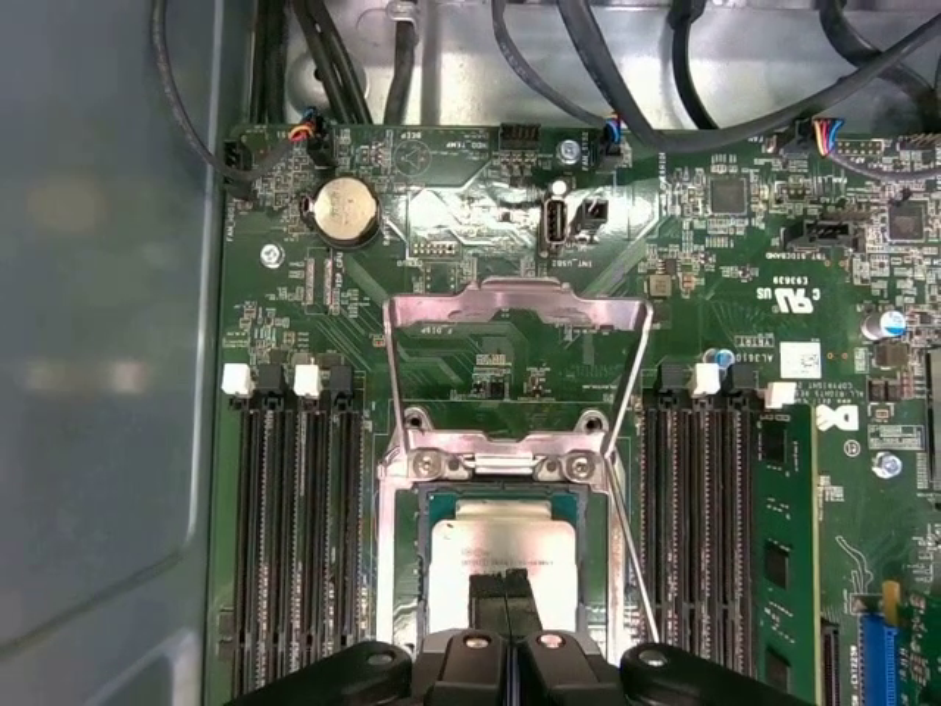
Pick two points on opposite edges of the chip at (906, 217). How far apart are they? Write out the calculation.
True span ~ 1.3 cm
Edges: (906, 202), (906, 240)
Apparent span = 240 - 202 = 38 px
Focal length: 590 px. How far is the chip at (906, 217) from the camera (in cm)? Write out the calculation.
Depth = focal length * true span / apparent span = 590 * 1.3 / 38 = 20.2 cm
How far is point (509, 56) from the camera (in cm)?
13.9
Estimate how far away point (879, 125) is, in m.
0.201
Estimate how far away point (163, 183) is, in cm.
15.6
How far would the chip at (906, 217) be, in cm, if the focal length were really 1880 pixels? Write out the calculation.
Depth = focal length * true span / apparent span = 1880 * 1.3 / 38 = 64.3 cm
